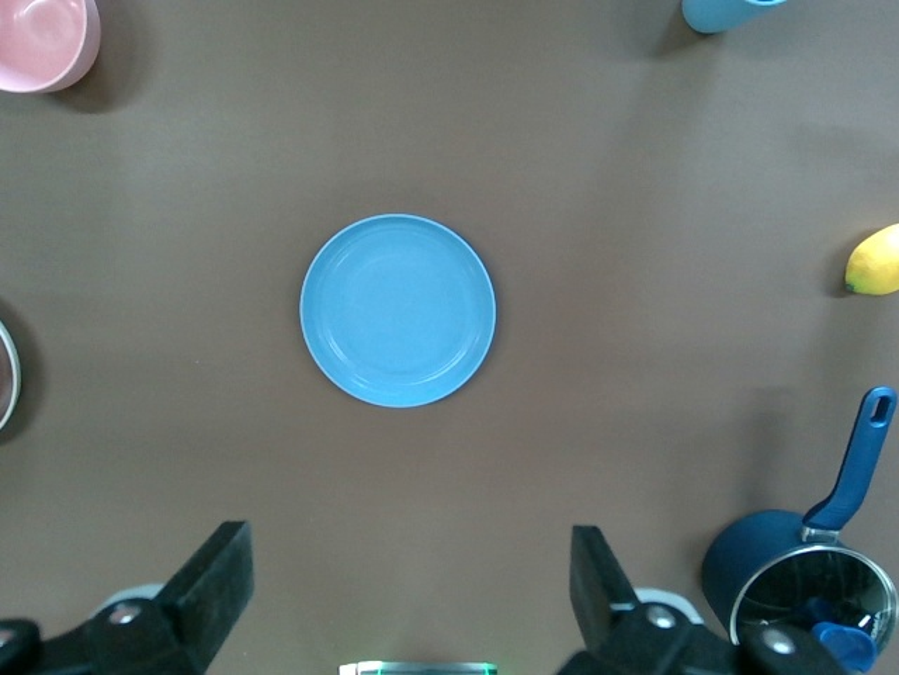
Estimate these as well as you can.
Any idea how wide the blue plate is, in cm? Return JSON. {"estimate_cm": 19.9}
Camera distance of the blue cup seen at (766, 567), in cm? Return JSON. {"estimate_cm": 53.7}
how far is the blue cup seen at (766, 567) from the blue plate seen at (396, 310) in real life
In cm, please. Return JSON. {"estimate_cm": 45.3}
